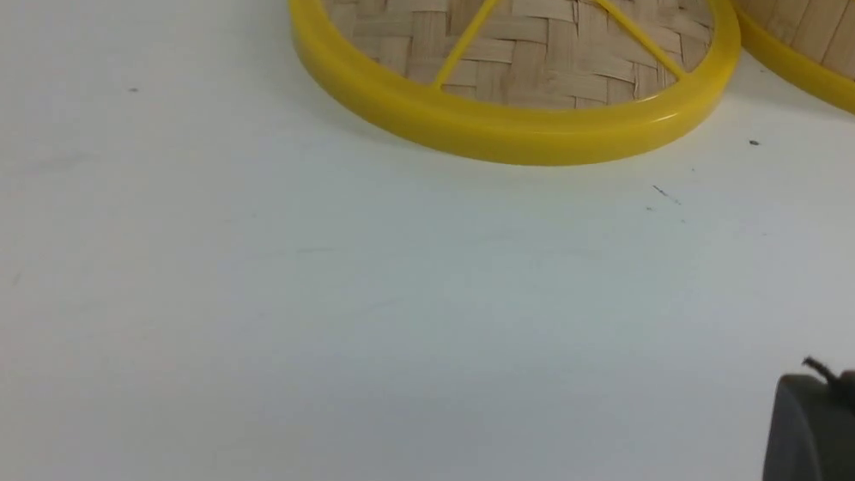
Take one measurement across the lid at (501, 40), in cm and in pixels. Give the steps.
Real size ≈ 23.2 cm
Endpoints: (295, 40), (738, 40)
Size in the image = 738 - 295 = 443 px
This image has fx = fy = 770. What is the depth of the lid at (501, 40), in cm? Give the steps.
Depth = focal length × real size / size in the image = 770 × 23.2 / 443 = 40.3 cm
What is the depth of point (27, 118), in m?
0.329
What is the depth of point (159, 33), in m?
0.387
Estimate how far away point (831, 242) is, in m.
0.339
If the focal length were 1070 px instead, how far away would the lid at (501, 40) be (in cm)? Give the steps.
Depth = focal length × real size / size in the image = 1070 × 23.2 / 443 = 56.0 cm
